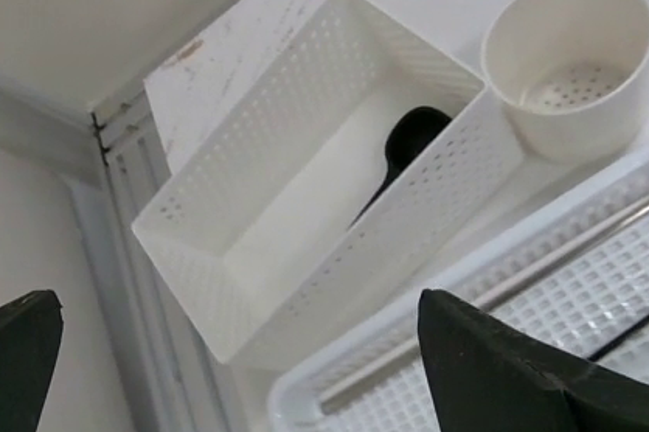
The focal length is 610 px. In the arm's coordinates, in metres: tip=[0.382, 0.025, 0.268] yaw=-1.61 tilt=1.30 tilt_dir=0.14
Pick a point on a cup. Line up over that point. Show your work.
Cup: pixel (565, 53)
Going straight down, the gripper lands at: (490, 392)
Gap right in the image ~ 0.074 m
Gap up in the image ~ 0.187 m
Image right, in the arm's axes = (cos(yaw), sin(yaw)) = (cos(-1.61), sin(-1.61)) = (-0.039, -0.999)
Image up, in the arm's axes = (-sin(yaw), cos(yaw)) = (0.999, -0.039)
Move = gap right * image right + gap up * image up = 0.074 * (-0.039, -0.999) + 0.187 * (0.999, -0.039) = (0.184, -0.081) m
New position = tip + move = (0.382, 0.025) + (0.184, -0.081) = (0.566, -0.056) m
Distance to move = sqrt(0.184**2 + (-0.081)**2) = 0.201 m
Lined up before the move (within 0.02 m)? 0.201 >= 0.02, so no
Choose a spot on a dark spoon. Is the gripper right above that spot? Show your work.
Dark spoon: pixel (424, 123)
Going straight down, the gripper lands at: (490, 392)
Gap right in the image ~ -0.011 m
Gap up in the image ~ 0.165 m
Image right, in the arm's axes = (cos(yaw), sin(yaw)) = (cos(-1.61), sin(-1.61)) = (-0.039, -0.999)
Image up, in the arm's axes = (-sin(yaw), cos(yaw)) = (0.999, -0.039)
Move = gap right * image right + gap up * image up = -0.011 * (-0.039, -0.999) + 0.165 * (0.999, -0.039) = (0.165, 0.005) m
New position = tip + move = (0.382, 0.025) + (0.165, 0.005) = (0.547, 0.030) m
Distance to move = sqrt(0.165**2 + 0.005**2) = 0.165 m
Lined up (within 0.02 m)? 0.165 >= 0.02, so no
